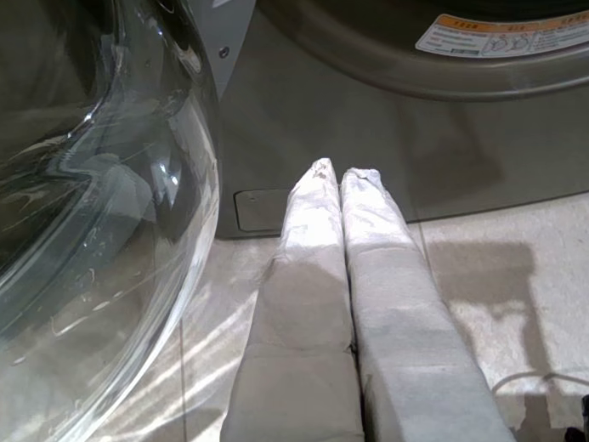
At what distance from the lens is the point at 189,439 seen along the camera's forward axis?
65.0 cm

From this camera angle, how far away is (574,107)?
570 millimetres

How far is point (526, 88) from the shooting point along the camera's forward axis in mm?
520

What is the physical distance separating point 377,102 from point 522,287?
382 mm

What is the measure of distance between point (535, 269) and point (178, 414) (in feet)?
1.636

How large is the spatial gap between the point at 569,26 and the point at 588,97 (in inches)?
3.61

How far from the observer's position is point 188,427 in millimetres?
655

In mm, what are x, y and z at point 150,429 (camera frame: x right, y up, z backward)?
(-170, -246, -653)

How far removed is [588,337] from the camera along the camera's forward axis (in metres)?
0.713

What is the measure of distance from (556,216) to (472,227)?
12.4 cm

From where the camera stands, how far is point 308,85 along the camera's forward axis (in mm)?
466

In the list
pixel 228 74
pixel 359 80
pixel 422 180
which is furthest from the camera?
pixel 422 180

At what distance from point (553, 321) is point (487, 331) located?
9.0cm

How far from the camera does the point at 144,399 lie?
0.667 metres

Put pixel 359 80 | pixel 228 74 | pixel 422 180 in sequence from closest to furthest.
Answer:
pixel 228 74 → pixel 359 80 → pixel 422 180

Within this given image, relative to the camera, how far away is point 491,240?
2.509 feet

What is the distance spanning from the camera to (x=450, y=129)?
0.561 meters

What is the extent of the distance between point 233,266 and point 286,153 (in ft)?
0.762

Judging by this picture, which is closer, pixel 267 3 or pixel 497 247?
pixel 267 3

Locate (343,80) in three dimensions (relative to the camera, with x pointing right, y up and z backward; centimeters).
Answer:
(4.1, 11.8, -46.7)

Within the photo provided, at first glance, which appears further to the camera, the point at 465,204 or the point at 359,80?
the point at 465,204

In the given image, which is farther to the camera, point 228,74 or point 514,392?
point 514,392

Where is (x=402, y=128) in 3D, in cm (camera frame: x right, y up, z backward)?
(10.5, 9.1, -54.7)
